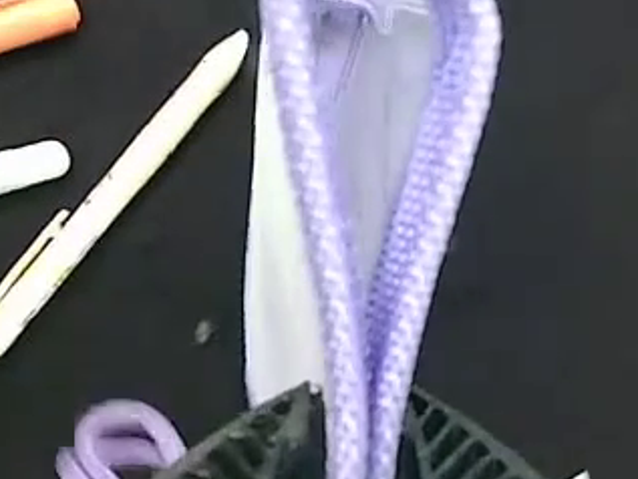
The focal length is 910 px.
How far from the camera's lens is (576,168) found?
357mm

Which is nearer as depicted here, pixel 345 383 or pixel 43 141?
pixel 345 383

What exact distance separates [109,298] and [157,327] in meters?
0.018

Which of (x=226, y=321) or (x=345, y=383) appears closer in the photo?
(x=345, y=383)

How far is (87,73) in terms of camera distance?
0.321m

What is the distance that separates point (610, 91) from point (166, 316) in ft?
0.647

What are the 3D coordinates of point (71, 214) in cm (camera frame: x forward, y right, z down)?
(31.4, -8.1, -0.8)

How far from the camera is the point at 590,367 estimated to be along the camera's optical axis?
0.350 m

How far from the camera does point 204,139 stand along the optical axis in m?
0.327

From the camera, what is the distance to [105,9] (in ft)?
1.067

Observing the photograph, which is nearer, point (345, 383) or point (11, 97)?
point (345, 383)

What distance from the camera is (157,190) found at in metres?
0.321

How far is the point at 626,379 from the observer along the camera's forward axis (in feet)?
1.158

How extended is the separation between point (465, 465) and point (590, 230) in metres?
0.264

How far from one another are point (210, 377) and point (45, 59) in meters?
0.119

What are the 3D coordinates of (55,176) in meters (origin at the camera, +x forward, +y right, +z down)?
(0.312, -0.086, -0.020)

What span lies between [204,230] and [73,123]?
2.16 inches

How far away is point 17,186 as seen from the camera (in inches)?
12.11

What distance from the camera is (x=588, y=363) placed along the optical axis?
0.350 meters

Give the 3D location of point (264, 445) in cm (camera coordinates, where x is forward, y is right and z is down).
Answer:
(11.4, -0.7, 2.6)

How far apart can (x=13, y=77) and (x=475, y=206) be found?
16.7cm
